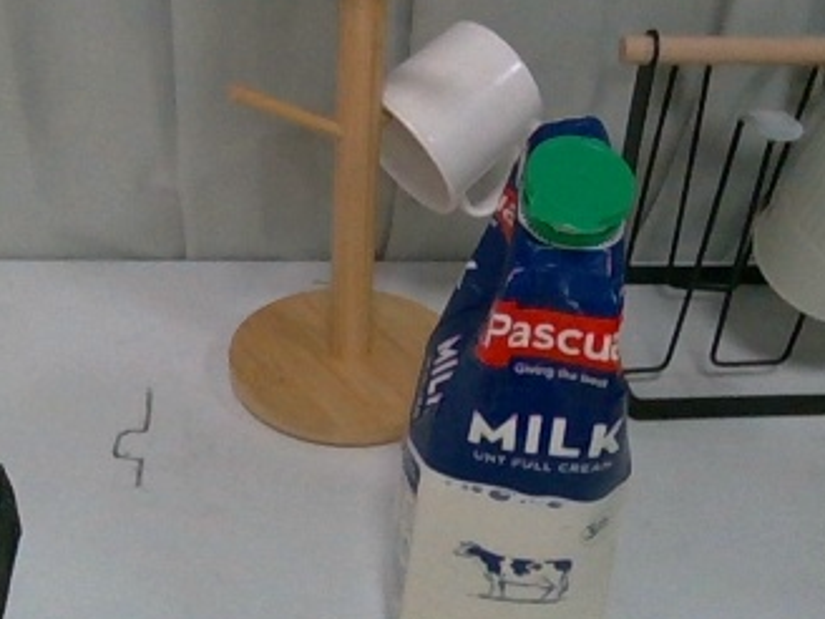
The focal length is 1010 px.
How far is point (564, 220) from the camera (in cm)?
27.0
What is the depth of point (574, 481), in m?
0.304
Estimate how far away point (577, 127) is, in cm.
28.9
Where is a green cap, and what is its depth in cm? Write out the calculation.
Position in the image: (577, 177)
Opposite edges: (524, 191), (635, 191)
Size in pixels = 635 - 524 = 111 px
True size: about 3.0 cm
Depth = focal length * true size / size in pixels = 1010 * 3.0 / 111 = 27.3 cm
